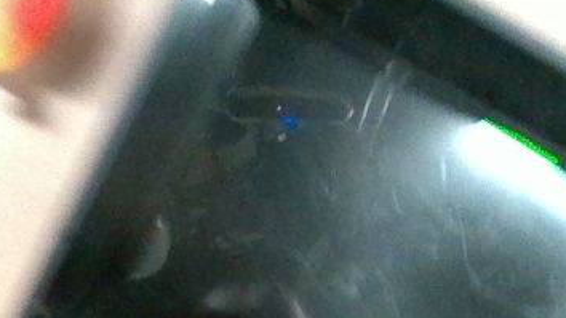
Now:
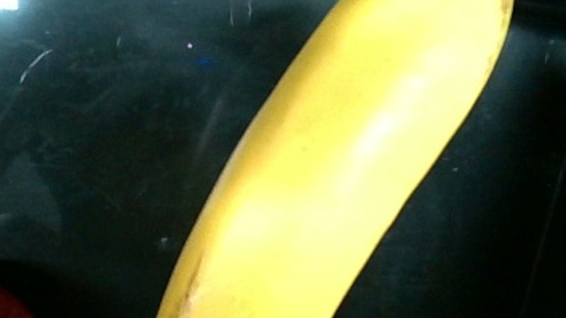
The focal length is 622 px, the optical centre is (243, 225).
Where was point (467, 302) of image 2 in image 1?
out of view
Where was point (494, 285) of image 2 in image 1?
out of view
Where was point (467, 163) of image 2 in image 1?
out of view
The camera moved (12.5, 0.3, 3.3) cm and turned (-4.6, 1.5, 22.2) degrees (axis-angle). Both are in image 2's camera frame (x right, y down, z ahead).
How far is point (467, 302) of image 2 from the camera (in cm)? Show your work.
In image 1: out of view, so can't triangulate
Depth ≈ 25.7 cm
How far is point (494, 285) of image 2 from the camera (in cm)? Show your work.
In image 1: out of view, so can't triangulate
Depth ≈ 25.5 cm
